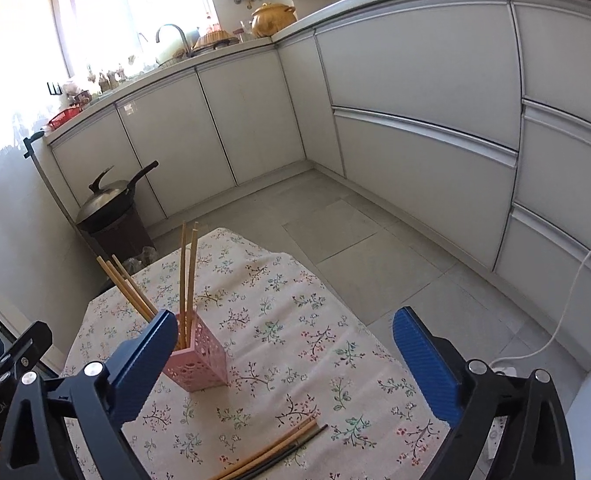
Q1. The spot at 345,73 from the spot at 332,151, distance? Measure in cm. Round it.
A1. 40

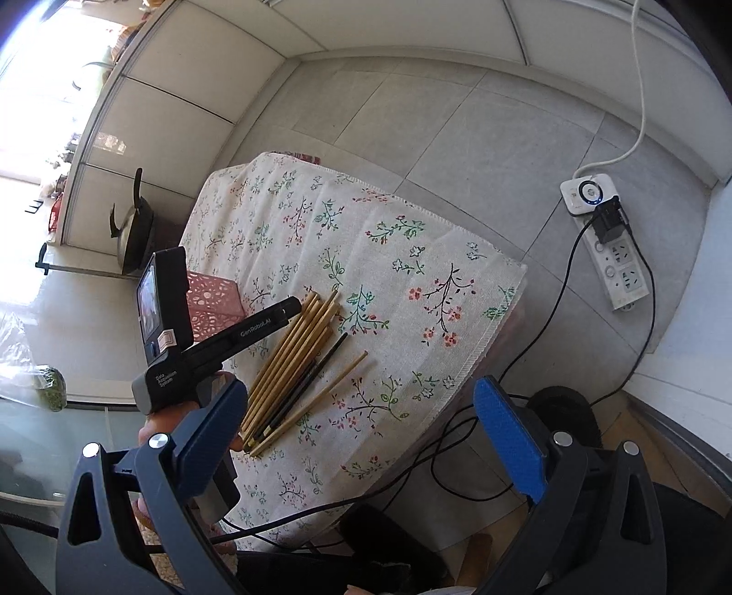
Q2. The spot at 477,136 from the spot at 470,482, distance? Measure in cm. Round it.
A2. 66

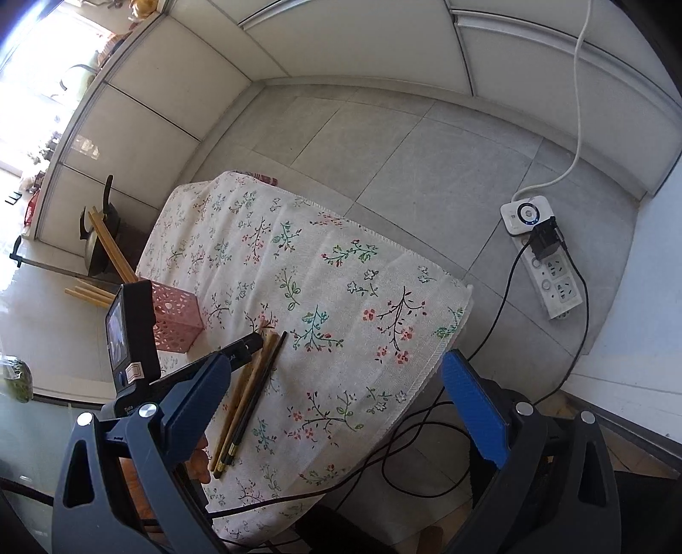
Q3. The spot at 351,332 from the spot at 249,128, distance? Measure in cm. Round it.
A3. 113

